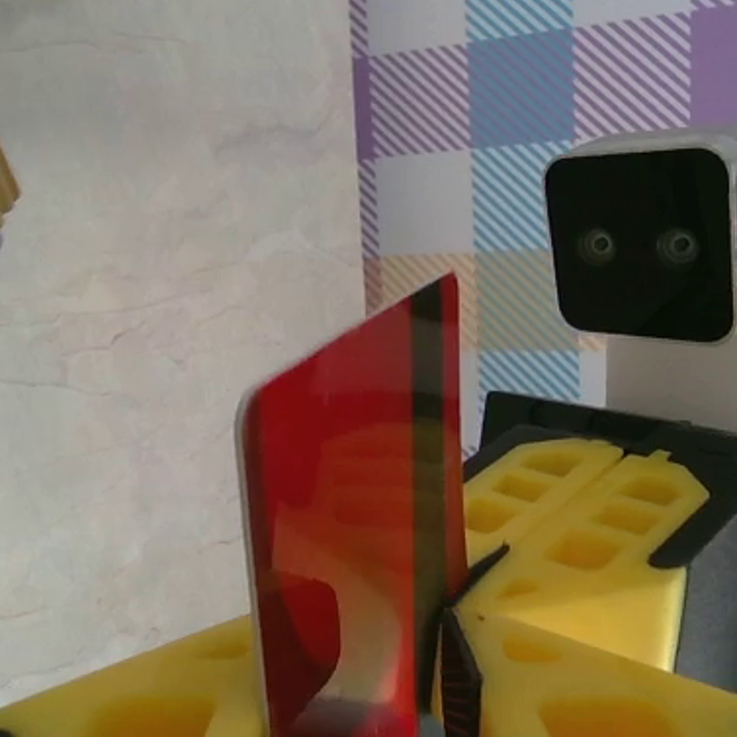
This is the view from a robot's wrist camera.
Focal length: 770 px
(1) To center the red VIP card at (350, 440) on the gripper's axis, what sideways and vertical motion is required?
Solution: 0.3 cm left, then 3.4 cm up.
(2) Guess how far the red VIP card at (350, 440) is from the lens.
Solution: 7.1 cm.
